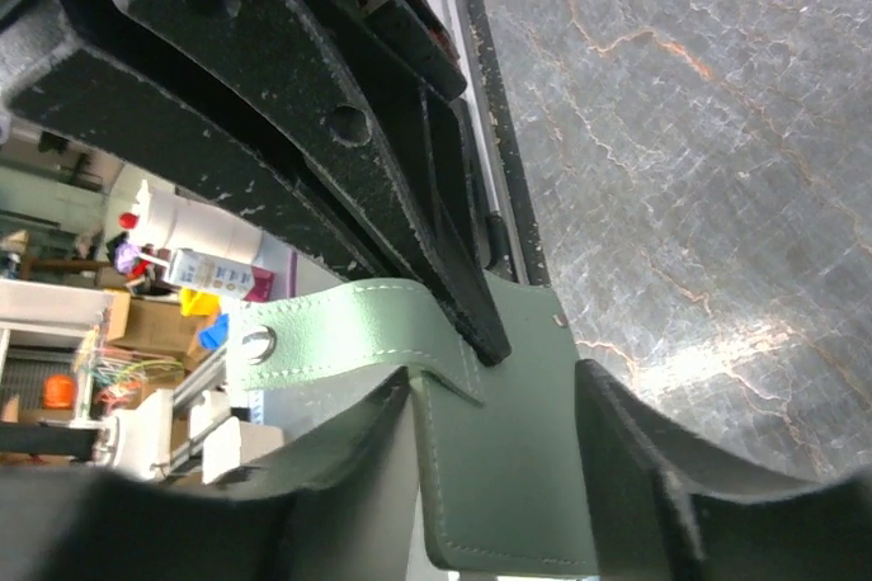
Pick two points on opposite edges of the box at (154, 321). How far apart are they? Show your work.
Actual size ~ 27.9 cm
Endpoints: (148, 352), (158, 302)
Size in pixels = sqrt((158 - 148)**2 + (352 - 302)**2) = 51 px
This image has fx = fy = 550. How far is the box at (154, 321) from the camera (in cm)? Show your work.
Distance = focal length * actual size / size in pixels = 550 * 27.9 / 51 = 300.9 cm
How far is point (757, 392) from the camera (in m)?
0.314
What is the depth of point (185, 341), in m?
3.003
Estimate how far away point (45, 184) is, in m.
4.634
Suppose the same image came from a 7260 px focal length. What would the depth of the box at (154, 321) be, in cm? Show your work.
Distance = focal length * actual size / size in pixels = 7260 * 27.9 / 51 = 3971.6 cm
